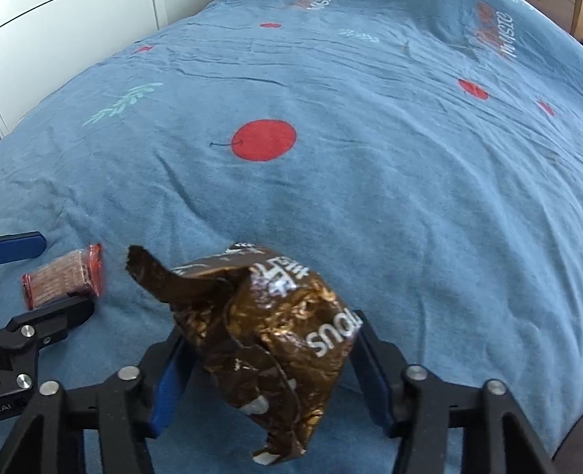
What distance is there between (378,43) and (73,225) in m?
0.450

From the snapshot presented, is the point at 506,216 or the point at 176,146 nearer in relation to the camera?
the point at 506,216

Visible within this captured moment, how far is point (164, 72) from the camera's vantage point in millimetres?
300

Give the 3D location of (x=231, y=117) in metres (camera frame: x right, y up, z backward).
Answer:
(-0.045, 0.091, -0.205)

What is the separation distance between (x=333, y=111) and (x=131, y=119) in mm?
180

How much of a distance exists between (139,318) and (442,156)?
20.8 cm

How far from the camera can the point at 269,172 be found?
6.47 inches

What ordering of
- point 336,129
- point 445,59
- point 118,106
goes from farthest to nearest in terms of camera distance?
point 445,59
point 118,106
point 336,129

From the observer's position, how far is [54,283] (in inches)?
4.41

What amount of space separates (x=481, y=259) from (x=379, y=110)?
143 mm

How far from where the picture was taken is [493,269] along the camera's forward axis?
4.97 inches

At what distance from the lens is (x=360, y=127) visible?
193 millimetres

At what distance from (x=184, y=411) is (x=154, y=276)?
2.46 inches

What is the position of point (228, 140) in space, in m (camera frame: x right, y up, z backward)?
(-0.042, 0.065, -0.185)

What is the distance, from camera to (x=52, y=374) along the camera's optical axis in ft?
0.305

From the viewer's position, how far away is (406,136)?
0.190 metres

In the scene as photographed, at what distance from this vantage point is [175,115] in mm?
215

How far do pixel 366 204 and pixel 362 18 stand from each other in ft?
2.021

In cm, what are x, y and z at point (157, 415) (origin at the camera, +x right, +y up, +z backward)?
(-3.5, -4.8, -6.0)

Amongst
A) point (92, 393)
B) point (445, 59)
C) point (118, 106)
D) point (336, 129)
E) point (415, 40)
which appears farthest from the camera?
point (415, 40)

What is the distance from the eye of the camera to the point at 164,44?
0.403m

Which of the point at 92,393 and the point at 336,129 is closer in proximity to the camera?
the point at 92,393
